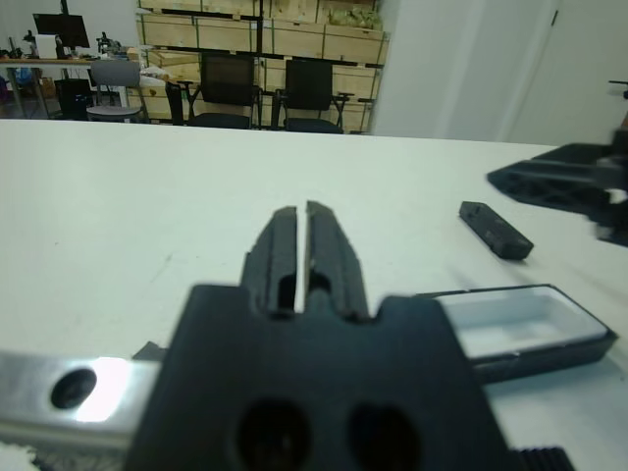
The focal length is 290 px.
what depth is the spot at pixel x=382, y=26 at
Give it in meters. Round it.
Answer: It's about 2.27 m away.
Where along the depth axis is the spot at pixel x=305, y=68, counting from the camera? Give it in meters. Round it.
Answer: Around 2.24 m.
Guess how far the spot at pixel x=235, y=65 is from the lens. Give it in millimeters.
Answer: Maybe 2305 mm.
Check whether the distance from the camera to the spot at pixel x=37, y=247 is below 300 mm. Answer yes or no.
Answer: yes
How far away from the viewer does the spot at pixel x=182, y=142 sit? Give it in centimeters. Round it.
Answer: Close to 50 cm.
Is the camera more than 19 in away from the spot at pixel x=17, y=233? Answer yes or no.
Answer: no
